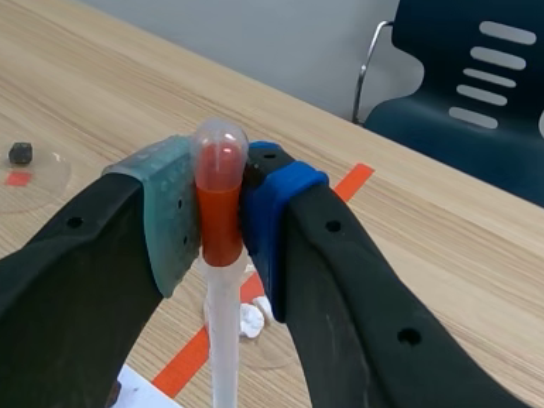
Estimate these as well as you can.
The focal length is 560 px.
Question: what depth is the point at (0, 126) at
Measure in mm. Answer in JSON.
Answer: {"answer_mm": 578}

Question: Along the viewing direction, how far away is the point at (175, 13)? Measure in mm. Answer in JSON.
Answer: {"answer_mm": 1150}

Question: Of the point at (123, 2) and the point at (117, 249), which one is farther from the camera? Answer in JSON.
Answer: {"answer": "point at (123, 2)"}

